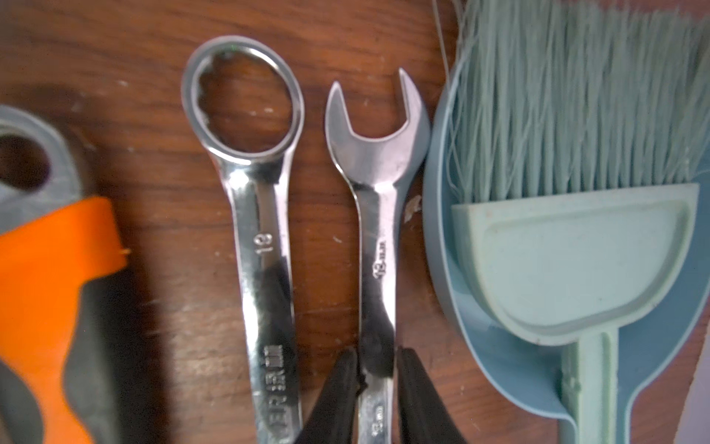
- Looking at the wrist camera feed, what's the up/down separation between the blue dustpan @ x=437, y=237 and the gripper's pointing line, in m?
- up: 0.046 m
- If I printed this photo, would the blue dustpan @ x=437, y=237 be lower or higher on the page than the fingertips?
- higher
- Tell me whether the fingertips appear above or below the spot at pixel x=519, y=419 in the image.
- above
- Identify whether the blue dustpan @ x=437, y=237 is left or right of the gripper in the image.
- right
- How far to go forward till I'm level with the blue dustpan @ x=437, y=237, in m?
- 0.011 m
